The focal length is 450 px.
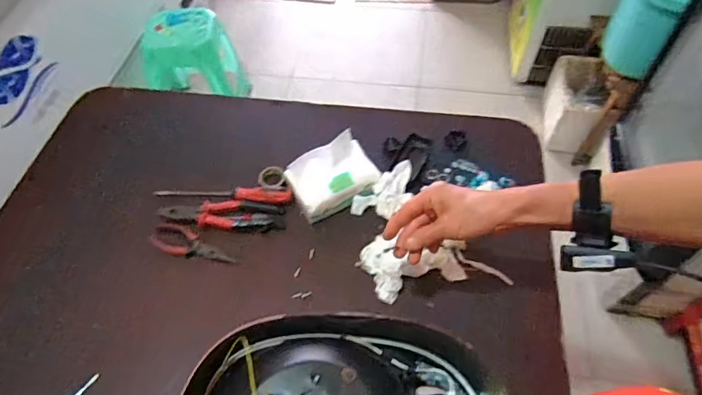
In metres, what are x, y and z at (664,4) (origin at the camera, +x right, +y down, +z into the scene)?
(0.861, -0.530, 1.226)

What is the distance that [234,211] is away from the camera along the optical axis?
76.2 cm

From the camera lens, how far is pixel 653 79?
54.71 inches

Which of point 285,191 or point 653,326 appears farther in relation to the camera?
point 653,326

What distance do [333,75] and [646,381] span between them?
161.8cm

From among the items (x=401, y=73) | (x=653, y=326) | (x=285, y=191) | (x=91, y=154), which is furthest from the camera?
(x=401, y=73)

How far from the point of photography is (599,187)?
45.5 centimetres

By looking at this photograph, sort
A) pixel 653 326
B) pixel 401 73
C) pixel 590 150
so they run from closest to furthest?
1. pixel 653 326
2. pixel 590 150
3. pixel 401 73

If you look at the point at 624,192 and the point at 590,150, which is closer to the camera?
the point at 624,192

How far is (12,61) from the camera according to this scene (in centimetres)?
123.4

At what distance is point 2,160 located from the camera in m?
1.156

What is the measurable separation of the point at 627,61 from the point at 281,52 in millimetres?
1383

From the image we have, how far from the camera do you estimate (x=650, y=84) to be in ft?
4.595

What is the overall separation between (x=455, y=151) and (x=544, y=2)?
44.70 inches

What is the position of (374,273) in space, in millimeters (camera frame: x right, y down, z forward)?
(37, 120, 701)

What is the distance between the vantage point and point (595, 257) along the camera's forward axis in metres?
0.469

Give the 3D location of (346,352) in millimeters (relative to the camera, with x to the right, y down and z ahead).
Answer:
(-6, 201, 580)

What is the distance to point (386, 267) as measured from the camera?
2.283 feet

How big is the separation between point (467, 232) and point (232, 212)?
41.9cm

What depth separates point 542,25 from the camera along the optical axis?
168.1 cm

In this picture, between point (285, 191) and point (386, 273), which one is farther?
point (285, 191)

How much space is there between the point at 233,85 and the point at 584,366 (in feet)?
5.689

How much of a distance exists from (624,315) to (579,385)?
0.252 m
